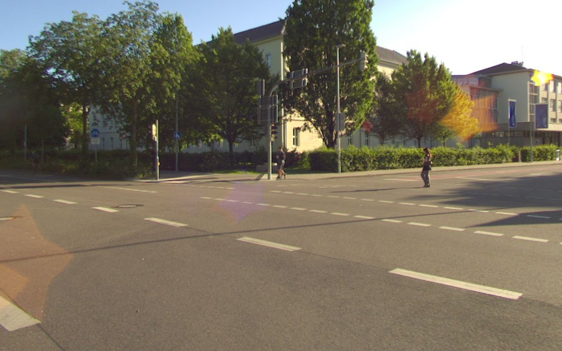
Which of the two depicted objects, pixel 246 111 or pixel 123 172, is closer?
pixel 123 172

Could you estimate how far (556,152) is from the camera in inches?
2074

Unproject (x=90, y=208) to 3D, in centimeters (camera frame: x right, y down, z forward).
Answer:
(-510, 85, 1191)

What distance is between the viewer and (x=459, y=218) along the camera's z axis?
388 inches

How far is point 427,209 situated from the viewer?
11.5 metres

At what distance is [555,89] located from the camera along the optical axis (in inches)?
2838

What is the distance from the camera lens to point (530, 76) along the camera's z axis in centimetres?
6647

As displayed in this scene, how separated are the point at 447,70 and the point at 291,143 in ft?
57.8

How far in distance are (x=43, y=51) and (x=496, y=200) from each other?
28.6 m

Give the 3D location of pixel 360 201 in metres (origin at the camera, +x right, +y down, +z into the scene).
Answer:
(2.52, 0.79, 13.52)

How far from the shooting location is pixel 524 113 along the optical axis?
66.0 m

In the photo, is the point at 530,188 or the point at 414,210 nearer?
the point at 414,210

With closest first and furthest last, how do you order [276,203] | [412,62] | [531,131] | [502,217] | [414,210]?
[502,217] → [414,210] → [276,203] → [412,62] → [531,131]

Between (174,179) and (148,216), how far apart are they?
1674 cm

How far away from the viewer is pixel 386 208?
38.7ft

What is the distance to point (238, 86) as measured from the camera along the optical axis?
3190 centimetres

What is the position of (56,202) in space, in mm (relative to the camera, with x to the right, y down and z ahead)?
(-6867, 787, 13692)

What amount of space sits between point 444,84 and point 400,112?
685 centimetres

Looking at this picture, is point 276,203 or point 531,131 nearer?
point 276,203

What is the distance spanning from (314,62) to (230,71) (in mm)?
6538

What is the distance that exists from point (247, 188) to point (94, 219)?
31.7 feet

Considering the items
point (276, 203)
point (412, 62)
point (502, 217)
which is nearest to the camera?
point (502, 217)

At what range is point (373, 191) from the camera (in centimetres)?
1738
